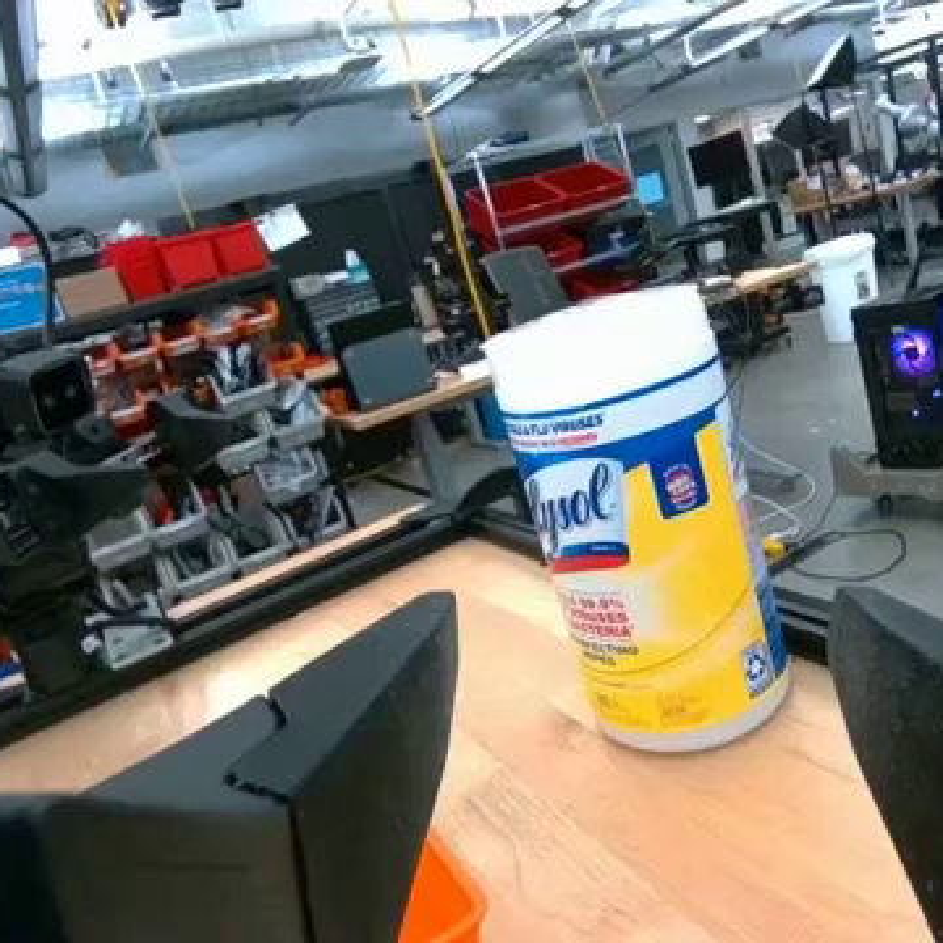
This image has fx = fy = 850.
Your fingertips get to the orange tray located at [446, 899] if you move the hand 2.0 inches left, 7.4 inches down and 5.0 inches forward.
